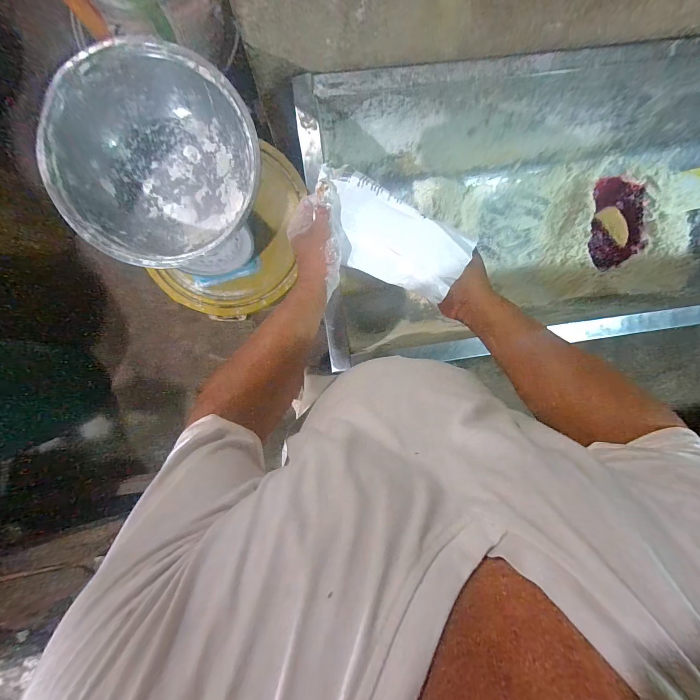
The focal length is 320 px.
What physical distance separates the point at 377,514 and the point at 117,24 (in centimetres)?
104.0

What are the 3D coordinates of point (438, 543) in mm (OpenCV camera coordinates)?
(48, 106, 174)

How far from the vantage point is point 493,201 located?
0.846 meters

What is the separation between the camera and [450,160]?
76.6cm

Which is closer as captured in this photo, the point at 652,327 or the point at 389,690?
the point at 389,690

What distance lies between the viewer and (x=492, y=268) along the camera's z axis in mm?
871

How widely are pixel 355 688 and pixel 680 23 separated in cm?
98.0

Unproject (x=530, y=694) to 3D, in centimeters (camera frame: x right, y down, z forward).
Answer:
(7.2, 13.7, 12.7)

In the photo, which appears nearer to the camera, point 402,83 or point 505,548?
point 505,548

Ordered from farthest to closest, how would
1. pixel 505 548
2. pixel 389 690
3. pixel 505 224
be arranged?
pixel 505 224, pixel 505 548, pixel 389 690

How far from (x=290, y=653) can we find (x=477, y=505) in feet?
0.411

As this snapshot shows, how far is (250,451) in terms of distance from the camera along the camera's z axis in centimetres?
30.6

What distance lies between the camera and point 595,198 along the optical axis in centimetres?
83.3

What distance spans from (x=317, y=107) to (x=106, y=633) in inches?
28.37

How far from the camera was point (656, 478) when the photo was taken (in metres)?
0.244

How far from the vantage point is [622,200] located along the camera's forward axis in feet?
2.793

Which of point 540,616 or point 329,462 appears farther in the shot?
point 329,462

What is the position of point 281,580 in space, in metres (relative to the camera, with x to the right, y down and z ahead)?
(-0.034, 0.113, 0.157)

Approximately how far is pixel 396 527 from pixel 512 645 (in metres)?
0.067

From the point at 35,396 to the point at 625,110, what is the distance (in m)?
1.672

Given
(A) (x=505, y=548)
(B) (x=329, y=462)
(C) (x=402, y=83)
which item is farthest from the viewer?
(C) (x=402, y=83)

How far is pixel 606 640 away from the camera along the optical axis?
134 millimetres

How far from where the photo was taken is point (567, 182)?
0.837m
